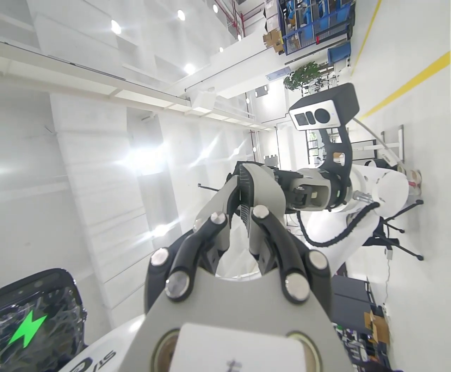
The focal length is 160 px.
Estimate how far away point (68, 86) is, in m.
2.661
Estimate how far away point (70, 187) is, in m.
2.599
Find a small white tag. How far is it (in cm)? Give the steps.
Position in the image: (204, 348)
Edges: (175, 347), (302, 347)
Size in pixels = 302 − 175 = 127 px
Physical size ≈ 3.6 cm
Distance = focal length × physical size ÷ size in pixels = 160 × 3.6 ÷ 127 = 4.5 cm
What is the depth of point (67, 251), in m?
2.533
